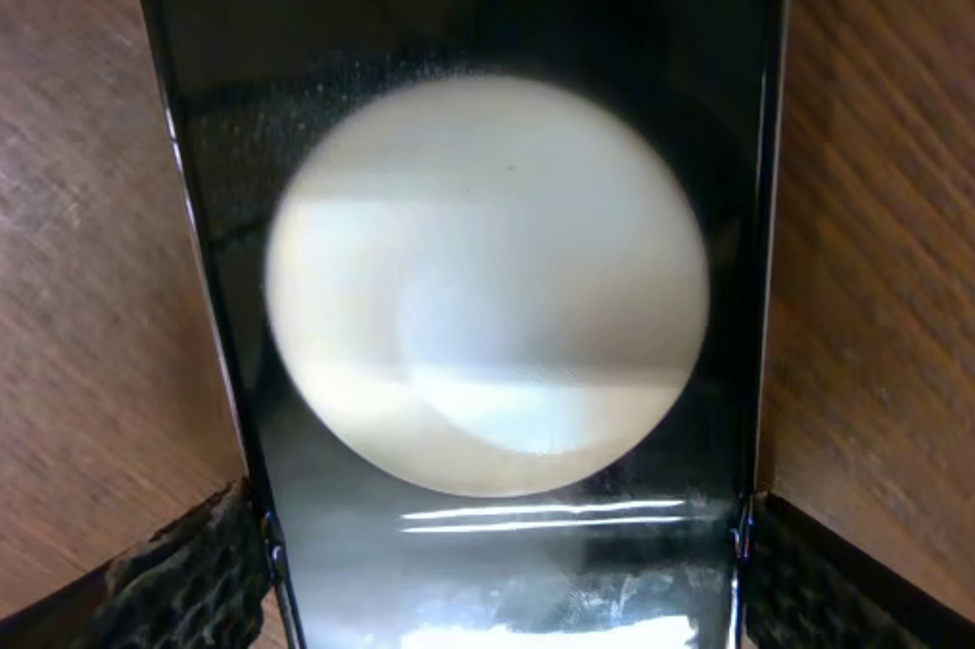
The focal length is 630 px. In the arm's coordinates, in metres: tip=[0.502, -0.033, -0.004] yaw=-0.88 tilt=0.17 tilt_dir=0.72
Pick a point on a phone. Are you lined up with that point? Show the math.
Phone: at (595, 561)
Going straight down, the gripper lands at: (511, 524)
Offset right in the picture ≈ 0.013 m
Offset up in the picture ≈ -0.006 m
Picture right, in the arm's axes = (cos(yaw), sin(yaw)) = (cos(-0.88), sin(-0.88)) = (0.637, -0.771)
Picture up, in the arm's axes = (-sin(yaw), cos(yaw)) = (0.771, 0.637)
Move = offset right * picture right + offset up * picture up = 0.013 * (0.637, -0.771) + (-0.006) * (0.771, 0.637) = (0.004, -0.014) m
New position = tip + move = (0.502, -0.033) + (0.004, -0.014) = (0.506, -0.047) m
Length of the move = sqrt(0.004^2 + (-0.014)^2) = 0.015 m
Lined up (within 0.02 m)? 0.015 < 0.02, so yes
